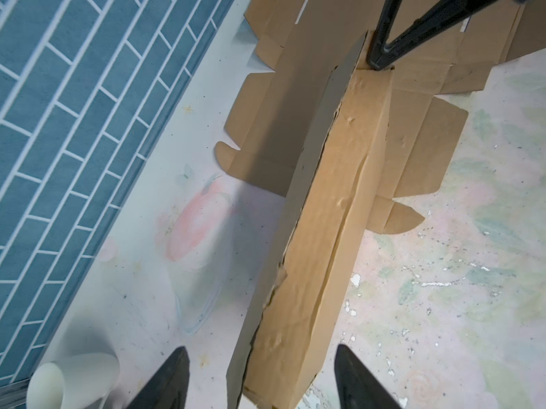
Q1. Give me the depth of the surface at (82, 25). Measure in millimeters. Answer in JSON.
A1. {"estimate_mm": 369}

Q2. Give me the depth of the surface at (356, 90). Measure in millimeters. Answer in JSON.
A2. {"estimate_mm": 209}

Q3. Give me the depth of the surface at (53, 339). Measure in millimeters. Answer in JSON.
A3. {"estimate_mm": 449}

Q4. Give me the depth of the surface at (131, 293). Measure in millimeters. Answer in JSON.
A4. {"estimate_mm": 425}

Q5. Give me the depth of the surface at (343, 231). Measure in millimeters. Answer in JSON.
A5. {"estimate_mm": 187}

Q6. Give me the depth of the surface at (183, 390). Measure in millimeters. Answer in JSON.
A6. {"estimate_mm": 78}

